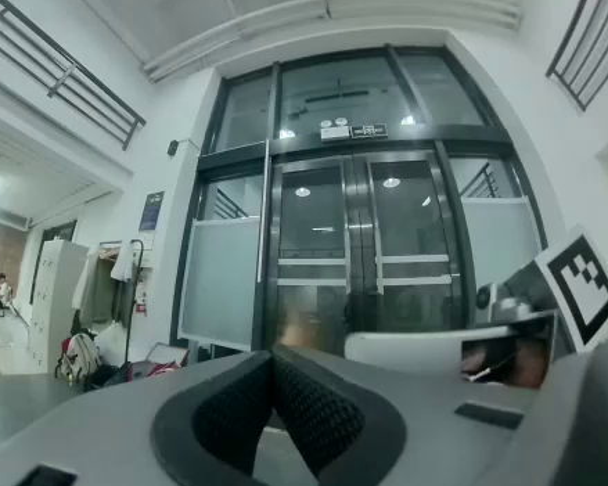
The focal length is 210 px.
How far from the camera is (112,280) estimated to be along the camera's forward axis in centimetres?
136.2

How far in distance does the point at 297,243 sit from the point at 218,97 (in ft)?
8.241

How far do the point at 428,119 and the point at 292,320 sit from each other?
2.361 m

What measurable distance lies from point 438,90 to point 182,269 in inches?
142.33

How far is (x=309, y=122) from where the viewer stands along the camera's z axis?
86.63 inches

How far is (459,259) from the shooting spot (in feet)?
5.119

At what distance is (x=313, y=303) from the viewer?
1661 millimetres

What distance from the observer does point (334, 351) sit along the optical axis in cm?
153.9

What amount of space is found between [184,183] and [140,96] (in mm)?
2113

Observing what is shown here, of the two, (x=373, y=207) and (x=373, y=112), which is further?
(x=373, y=112)

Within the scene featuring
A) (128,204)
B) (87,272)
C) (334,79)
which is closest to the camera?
(87,272)

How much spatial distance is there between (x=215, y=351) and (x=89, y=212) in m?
2.850

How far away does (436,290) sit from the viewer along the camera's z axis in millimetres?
1543

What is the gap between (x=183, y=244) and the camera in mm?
1938

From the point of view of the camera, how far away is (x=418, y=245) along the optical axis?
164.8 cm

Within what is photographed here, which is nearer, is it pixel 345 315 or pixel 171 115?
pixel 345 315

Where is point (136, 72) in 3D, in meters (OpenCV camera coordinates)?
(-2.500, -2.772, 2.114)

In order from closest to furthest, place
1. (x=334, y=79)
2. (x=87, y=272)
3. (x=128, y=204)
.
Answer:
(x=87, y=272), (x=128, y=204), (x=334, y=79)

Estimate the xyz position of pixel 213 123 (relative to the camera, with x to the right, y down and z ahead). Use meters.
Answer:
(-1.156, -1.624, 2.427)

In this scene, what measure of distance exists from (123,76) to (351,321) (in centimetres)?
428.4

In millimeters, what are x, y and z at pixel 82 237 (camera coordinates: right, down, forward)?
(-3159, -107, 2020)

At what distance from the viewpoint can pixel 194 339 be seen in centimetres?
169.9

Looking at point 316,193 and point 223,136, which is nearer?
point 316,193
